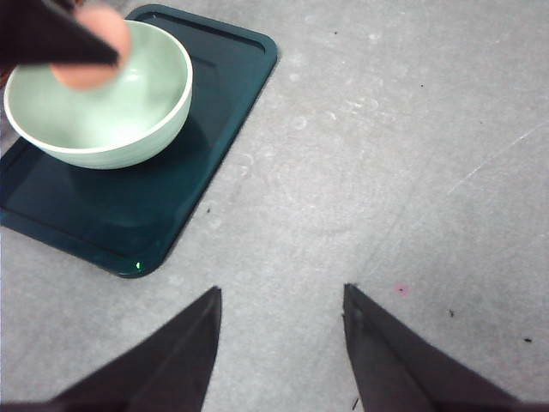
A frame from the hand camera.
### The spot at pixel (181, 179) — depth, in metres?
~0.318 metres

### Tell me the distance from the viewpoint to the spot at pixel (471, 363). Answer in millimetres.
~262 millimetres

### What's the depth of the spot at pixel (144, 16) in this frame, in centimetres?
~40.7 centimetres

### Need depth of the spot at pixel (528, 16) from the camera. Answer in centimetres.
~43.2 centimetres

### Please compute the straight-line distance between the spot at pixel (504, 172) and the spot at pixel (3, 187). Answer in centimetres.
~41.3 centimetres

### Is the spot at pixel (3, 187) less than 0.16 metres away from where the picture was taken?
no

